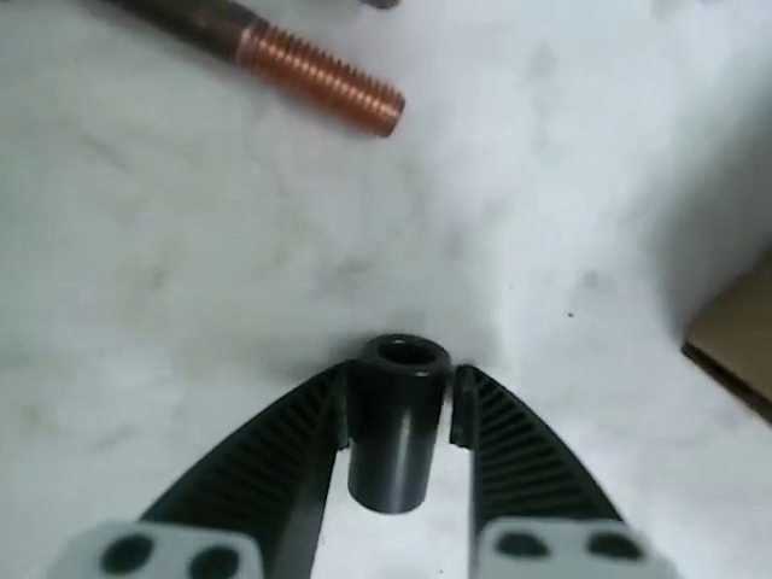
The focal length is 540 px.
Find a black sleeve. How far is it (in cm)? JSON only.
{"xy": [393, 449], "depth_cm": 12.1}
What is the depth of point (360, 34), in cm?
11.0
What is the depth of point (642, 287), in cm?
12.9
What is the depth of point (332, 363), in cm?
13.5
